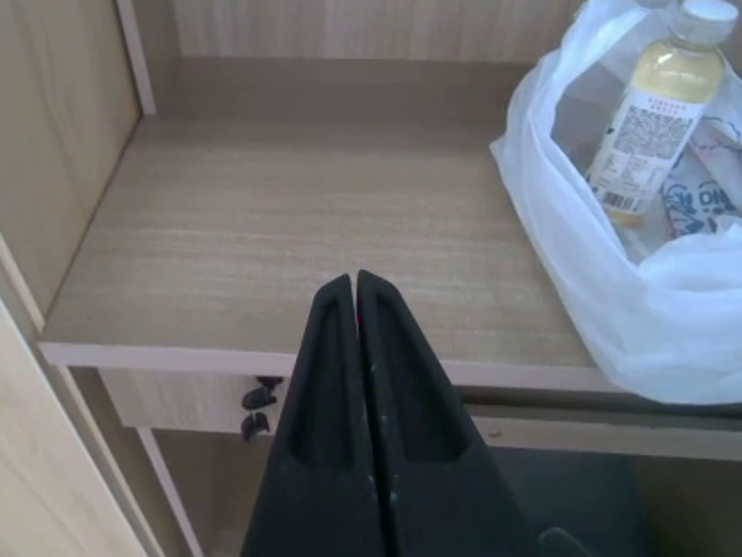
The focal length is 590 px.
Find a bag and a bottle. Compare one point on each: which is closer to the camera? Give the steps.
Bag: at (685, 306), depth ≈ 34.5 cm
Bottle: at (678, 75), depth ≈ 43.2 cm
Depths: 34.5 < 43.2
Closer: bag
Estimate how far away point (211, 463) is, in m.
0.873
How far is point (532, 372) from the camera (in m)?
0.429
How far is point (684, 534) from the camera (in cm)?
94.9
